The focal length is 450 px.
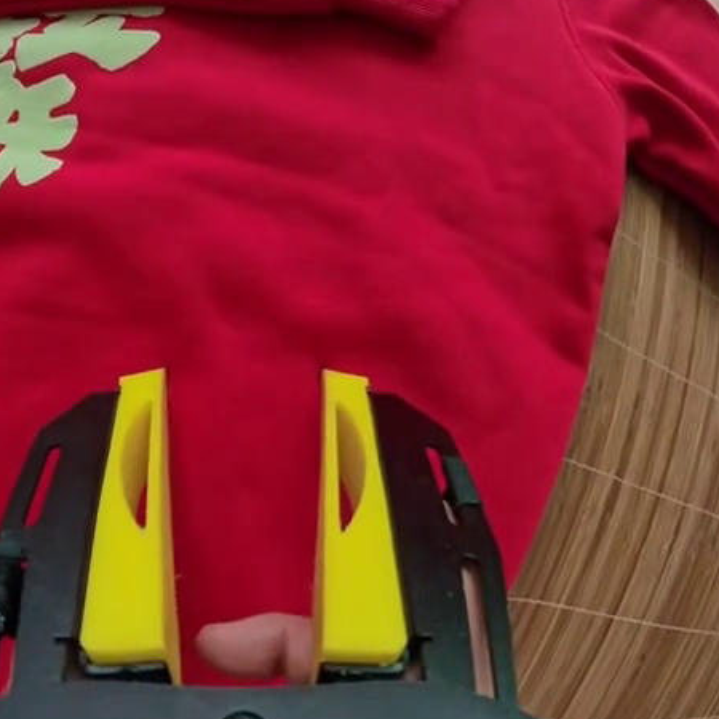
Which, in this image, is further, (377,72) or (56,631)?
(377,72)

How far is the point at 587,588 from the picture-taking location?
17.8cm

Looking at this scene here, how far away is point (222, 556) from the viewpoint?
0.144m

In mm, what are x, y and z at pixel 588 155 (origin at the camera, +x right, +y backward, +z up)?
(100, -171, 84)

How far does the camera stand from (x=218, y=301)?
0.151m

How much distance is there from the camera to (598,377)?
184 millimetres

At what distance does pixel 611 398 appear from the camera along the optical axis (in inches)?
7.31

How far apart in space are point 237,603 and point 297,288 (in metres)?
0.116

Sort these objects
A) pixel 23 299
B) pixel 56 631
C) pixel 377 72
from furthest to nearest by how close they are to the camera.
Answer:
pixel 377 72 → pixel 23 299 → pixel 56 631

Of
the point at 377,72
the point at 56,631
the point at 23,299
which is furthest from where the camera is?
the point at 377,72

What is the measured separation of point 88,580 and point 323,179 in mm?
150

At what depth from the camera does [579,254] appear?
0.168 m

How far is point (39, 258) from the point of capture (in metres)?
0.140

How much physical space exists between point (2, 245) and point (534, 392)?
0.706 feet

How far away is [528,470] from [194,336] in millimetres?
130

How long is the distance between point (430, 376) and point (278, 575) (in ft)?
0.293

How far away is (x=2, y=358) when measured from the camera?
0.441 ft

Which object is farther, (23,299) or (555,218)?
(555,218)

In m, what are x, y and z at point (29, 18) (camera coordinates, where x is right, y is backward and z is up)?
(-0.153, -0.148, 0.183)

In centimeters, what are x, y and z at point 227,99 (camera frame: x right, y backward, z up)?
(-4.7, -15.7, 10.4)

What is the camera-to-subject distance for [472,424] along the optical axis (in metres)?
0.161

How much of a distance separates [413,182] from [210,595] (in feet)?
0.561
